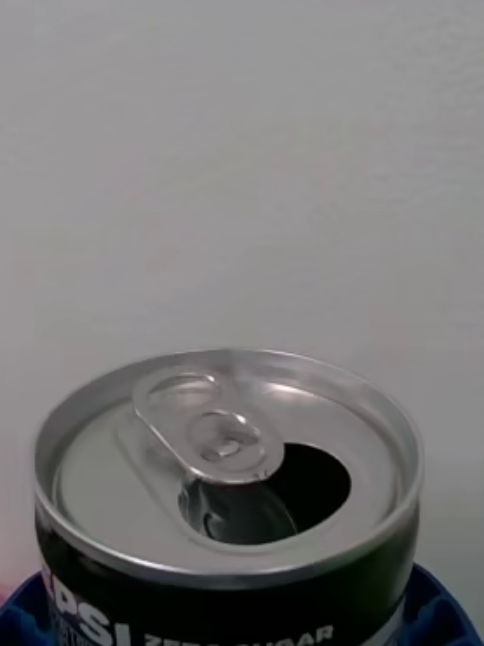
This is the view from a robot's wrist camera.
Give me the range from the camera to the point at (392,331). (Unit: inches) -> about 7.0 inches
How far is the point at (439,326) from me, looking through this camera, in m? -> about 0.171 meters
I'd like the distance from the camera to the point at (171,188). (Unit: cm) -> about 19.1 centimeters
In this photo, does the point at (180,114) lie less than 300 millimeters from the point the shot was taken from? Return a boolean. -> true
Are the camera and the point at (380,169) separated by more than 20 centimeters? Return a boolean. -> false
